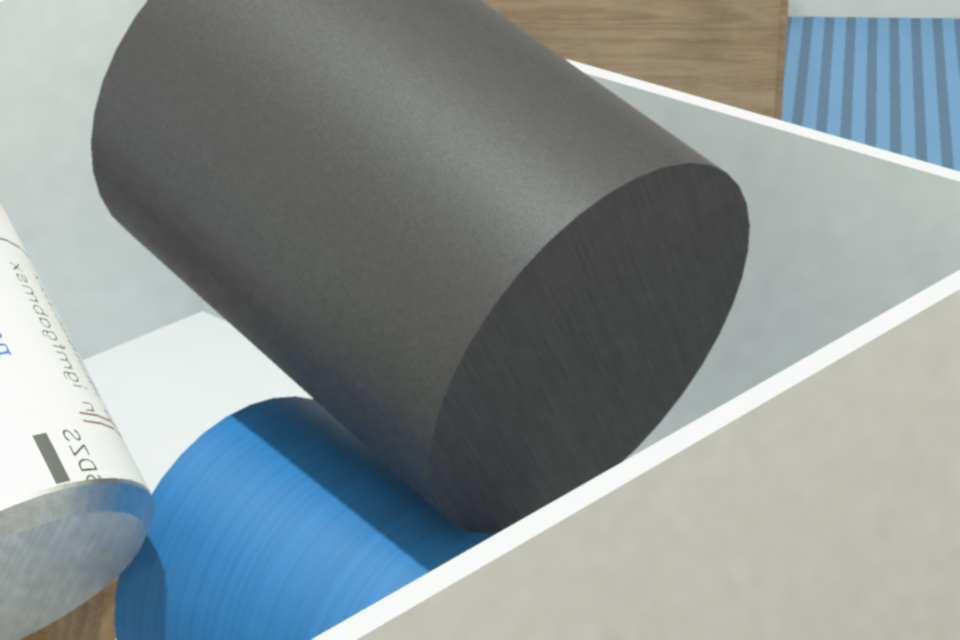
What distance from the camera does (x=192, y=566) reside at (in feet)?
1.399

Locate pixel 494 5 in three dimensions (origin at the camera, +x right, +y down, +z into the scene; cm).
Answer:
(1.5, -32.9, 218.9)

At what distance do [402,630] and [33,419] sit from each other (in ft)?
0.381

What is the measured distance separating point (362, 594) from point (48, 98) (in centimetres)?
24.6

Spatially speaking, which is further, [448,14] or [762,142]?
[762,142]

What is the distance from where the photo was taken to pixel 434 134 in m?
0.392

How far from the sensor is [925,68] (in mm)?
3452

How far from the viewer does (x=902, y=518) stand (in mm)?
416

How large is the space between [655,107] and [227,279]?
0.136m

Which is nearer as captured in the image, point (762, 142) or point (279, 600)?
point (279, 600)

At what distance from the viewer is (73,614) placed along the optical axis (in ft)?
1.592

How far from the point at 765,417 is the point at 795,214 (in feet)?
0.437

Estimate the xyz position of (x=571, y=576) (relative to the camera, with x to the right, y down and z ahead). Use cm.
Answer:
(1.5, 4.1, 33.5)

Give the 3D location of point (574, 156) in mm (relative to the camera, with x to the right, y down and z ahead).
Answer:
(17, -30, 386)

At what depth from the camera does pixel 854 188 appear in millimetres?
475

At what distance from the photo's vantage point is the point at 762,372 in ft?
1.682

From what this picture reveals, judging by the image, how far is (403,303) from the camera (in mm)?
384

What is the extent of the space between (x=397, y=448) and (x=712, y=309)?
7.9 centimetres

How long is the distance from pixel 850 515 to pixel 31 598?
16.2 centimetres

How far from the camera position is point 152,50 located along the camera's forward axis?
42.5cm
